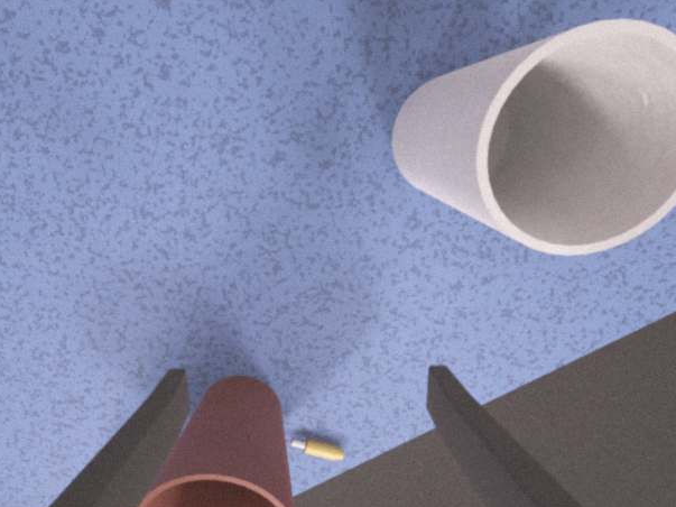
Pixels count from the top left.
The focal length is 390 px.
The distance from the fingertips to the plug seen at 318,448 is 143 mm.
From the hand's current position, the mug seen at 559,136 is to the right.
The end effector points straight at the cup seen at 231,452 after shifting 36 mm to the left and 51 mm down.
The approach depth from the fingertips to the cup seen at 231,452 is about 22 mm.
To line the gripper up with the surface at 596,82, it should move 103 mm to the right and 118 mm up.
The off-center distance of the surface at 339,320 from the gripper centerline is 23 mm to the right.
